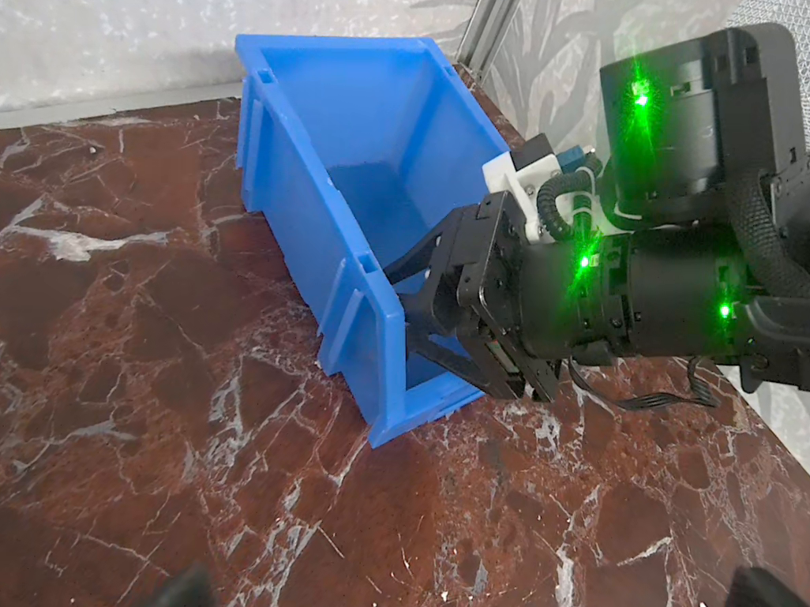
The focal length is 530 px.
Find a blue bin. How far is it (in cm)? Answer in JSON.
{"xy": [370, 139], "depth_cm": 45.2}
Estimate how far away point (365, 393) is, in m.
0.338
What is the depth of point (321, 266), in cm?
33.4
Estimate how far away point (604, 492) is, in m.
0.401
